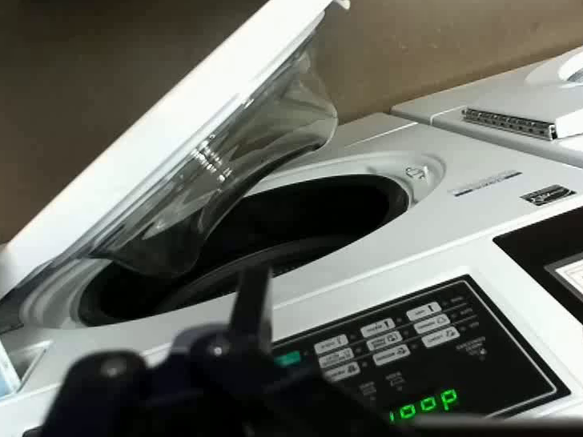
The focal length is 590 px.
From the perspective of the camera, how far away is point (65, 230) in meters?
0.528

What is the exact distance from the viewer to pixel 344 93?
124.2 cm

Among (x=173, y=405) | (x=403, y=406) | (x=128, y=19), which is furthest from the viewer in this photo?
(x=128, y=19)

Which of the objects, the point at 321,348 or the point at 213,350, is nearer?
the point at 213,350

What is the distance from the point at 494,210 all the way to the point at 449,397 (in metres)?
0.227

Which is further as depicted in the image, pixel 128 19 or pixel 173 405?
pixel 128 19

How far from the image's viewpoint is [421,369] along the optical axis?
1.172ft

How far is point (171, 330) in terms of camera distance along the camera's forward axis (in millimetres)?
500

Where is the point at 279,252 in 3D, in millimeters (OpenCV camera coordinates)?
(-17, 52, 892)

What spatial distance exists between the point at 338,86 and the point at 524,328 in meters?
0.944

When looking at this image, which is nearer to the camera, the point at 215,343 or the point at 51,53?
the point at 215,343

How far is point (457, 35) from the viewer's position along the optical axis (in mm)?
1235

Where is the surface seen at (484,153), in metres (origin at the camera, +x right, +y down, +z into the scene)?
(0.227, -0.077, 0.681)

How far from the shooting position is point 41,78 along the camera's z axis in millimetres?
1190

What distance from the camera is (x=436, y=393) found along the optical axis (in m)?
0.336

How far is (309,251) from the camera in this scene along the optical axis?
2.828 feet

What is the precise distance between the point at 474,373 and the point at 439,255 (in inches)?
5.50

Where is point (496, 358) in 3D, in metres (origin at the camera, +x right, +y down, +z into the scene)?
(0.123, 0.084, 0.345)

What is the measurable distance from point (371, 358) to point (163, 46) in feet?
3.206

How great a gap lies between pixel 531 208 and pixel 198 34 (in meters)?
0.887

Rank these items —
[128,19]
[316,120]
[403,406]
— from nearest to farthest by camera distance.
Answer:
[403,406], [316,120], [128,19]

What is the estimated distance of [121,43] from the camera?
3.897 ft

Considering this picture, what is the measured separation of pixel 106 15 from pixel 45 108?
224 millimetres
